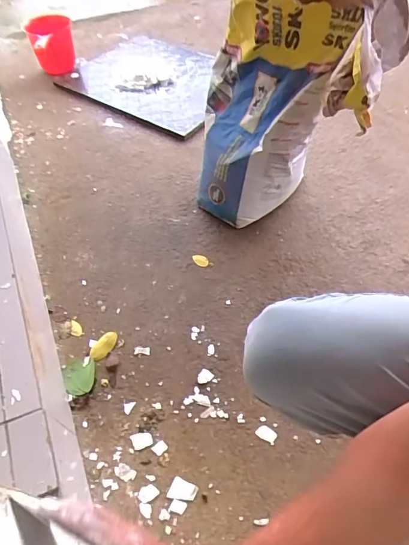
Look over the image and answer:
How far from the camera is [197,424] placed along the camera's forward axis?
0.64 m

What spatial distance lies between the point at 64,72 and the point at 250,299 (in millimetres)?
936

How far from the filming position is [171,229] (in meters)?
0.88

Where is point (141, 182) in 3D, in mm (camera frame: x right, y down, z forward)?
(-148, -212, 973)

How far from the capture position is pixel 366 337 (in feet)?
1.20

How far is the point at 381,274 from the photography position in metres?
0.81

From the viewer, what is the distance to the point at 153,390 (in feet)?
2.22

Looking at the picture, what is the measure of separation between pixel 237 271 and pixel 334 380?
18.50 inches

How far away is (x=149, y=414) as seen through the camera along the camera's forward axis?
0.65 m

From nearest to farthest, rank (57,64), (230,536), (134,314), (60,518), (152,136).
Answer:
(60,518) → (230,536) → (134,314) → (152,136) → (57,64)

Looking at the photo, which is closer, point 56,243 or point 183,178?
point 56,243

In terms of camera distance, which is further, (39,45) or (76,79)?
(76,79)

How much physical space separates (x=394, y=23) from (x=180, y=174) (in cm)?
51.2

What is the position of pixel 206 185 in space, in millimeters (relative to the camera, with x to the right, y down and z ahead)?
(4, -182, 865)

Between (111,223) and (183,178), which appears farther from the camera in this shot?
(183,178)

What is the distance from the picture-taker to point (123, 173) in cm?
98.2

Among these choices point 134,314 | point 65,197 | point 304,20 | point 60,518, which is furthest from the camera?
point 65,197

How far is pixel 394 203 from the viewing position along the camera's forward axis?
36.45 inches

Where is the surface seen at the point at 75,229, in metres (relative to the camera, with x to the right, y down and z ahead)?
(-0.274, -0.091, 0.885)

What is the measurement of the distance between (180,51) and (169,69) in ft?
0.47

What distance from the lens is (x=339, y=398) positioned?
1.180ft

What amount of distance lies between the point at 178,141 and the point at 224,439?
73.7 cm

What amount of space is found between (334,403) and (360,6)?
1.812ft
